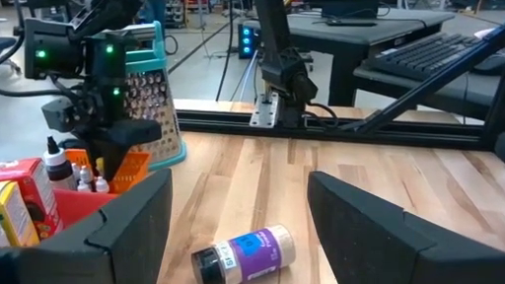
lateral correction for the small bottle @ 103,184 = left
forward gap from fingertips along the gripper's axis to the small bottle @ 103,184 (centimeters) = 31.4
